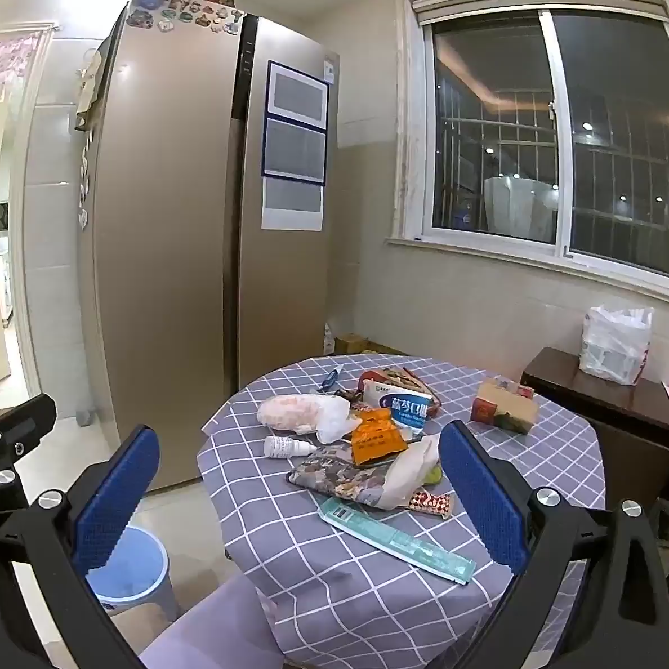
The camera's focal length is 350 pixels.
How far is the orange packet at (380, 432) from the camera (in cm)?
39.6
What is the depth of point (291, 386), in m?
0.561
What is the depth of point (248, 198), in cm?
106.9
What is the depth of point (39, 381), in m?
1.355
